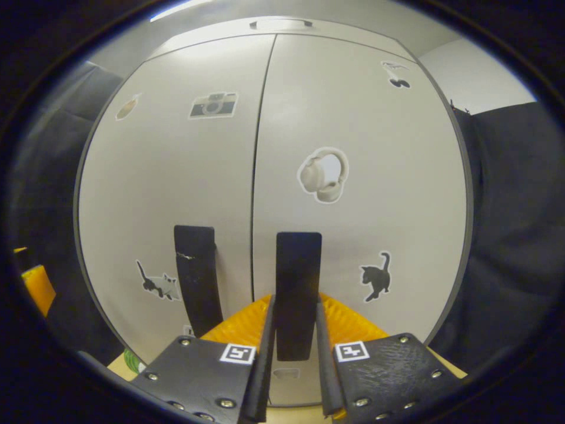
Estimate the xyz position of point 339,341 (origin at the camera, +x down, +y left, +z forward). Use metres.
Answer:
(0.072, -0.027, 0.068)

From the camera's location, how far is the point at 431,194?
5.43 inches

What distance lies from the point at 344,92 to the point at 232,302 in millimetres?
235

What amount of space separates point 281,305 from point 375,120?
7.46 inches

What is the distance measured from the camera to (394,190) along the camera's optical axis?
13.7 centimetres

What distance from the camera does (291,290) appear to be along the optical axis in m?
0.116

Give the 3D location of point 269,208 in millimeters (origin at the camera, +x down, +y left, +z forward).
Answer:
(-3, 10, 136)

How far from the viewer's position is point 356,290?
13.6 cm

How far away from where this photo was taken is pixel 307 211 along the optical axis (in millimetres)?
136

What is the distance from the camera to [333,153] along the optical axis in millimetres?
136

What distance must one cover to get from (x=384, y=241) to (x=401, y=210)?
34 mm

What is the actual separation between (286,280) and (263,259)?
0.093 ft

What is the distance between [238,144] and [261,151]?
0.79 inches

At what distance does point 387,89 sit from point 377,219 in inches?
6.41

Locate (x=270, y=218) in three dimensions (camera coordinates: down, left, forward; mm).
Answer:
(6, 9, 136)

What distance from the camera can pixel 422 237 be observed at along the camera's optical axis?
0.137 m

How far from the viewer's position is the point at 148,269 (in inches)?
5.36

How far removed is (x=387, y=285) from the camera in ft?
0.448
